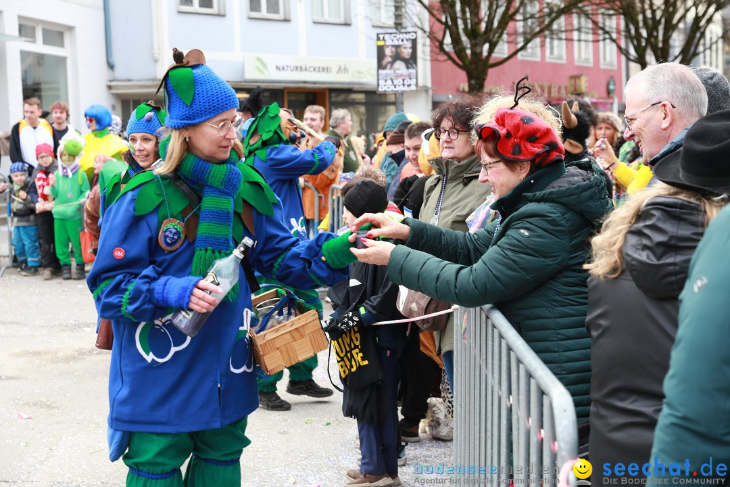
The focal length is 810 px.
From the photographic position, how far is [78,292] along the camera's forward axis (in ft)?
34.3

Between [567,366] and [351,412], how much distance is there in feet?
6.12

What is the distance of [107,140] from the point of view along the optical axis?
1040cm

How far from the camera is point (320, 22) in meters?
24.6

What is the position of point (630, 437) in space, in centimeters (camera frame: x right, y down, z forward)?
(67, 49, 204)

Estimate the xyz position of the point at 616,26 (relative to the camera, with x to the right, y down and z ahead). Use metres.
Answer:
(10.05, -8.68, 32.31)

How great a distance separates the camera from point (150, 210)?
309 centimetres

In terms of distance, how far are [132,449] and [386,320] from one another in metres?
1.60

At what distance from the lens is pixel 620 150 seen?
8.53 metres

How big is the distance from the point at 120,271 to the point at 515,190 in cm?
152

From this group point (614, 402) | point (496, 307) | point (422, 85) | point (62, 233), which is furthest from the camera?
point (422, 85)

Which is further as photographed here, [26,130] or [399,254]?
[26,130]

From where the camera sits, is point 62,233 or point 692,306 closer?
point 692,306

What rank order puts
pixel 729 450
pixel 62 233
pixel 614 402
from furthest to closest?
pixel 62 233 > pixel 614 402 > pixel 729 450

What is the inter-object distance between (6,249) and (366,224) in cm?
1184

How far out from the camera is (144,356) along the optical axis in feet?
10.3

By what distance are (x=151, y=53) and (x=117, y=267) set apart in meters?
19.5

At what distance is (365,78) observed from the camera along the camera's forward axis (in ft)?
83.6

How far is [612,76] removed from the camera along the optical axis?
3828 centimetres

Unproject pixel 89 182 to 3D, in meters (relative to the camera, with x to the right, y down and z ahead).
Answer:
(-3.86, -0.86, 11.35)

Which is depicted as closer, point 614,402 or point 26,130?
point 614,402

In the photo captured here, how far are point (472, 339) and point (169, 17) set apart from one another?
2027cm

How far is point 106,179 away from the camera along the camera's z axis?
8.58 m
